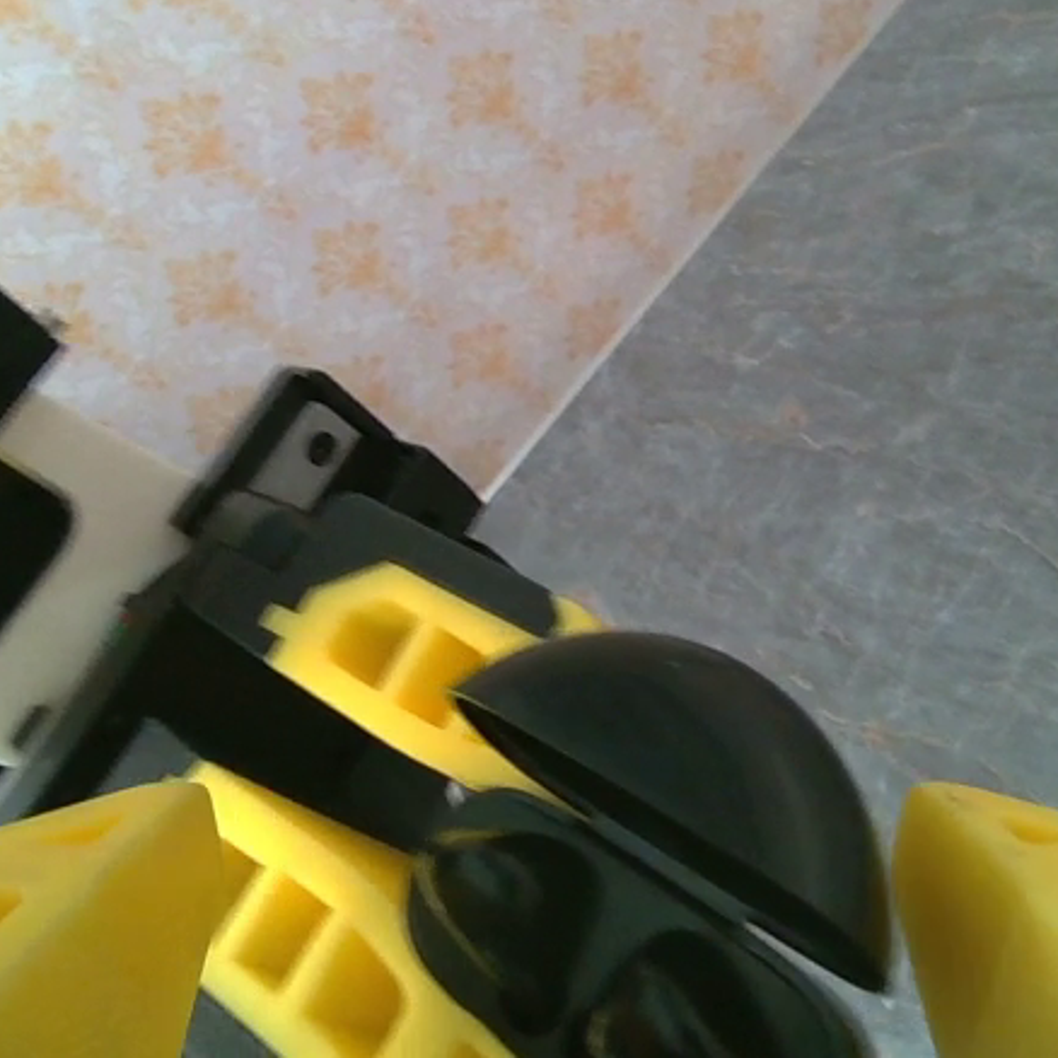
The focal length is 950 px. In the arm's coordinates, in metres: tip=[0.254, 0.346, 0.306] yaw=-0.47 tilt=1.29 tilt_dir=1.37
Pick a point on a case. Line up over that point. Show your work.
Case: at (677, 805)
Spot straight below the gripper: (556, 825)
Offset right in the picture ≈ 0.020 m
Offset up in the picture ≈ -0.006 m (as if seen from straight overhead; perspective puts the point's pixel above the landing spot)
Picture right, in the arm's axes = (cos(yaw), sin(yaw)) = (cos(-0.47), sin(-0.47)) = (0.892, -0.453)
Picture up, in the arm's axes = (-sin(yaw), cos(yaw)) = (0.453, 0.892)
Move = offset right × picture right + offset up × picture up = 0.020 × (0.892, -0.453) + (-0.006) × (0.453, 0.892) = (0.015, -0.014) m
New position = tip + move = (0.254, 0.346) + (0.015, -0.014) = (0.269, 0.332) m
Length of the move = √(0.015² + (-0.014)²) = 0.021 m
Already lined up (within 0.02 m)? 0.021 ≥ 0.02, so no
